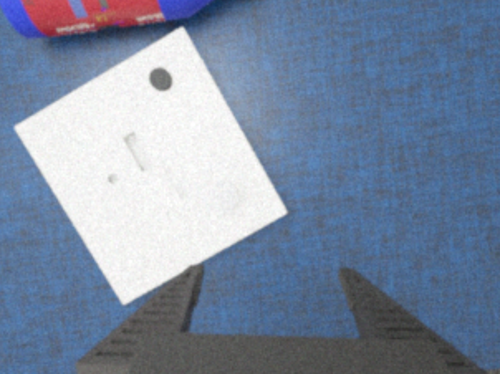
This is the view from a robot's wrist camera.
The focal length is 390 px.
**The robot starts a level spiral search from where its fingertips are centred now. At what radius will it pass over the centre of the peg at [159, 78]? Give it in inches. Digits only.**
5.4

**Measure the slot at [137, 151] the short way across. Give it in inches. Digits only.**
0.4

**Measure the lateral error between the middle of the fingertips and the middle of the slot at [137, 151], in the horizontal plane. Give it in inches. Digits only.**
4.5

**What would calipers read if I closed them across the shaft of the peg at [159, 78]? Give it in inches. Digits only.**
0.7

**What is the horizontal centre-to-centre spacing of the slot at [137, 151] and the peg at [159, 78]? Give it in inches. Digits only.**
2.3

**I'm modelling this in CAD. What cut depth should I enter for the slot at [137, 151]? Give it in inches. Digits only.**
0.5

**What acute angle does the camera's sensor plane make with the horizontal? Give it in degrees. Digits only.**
3

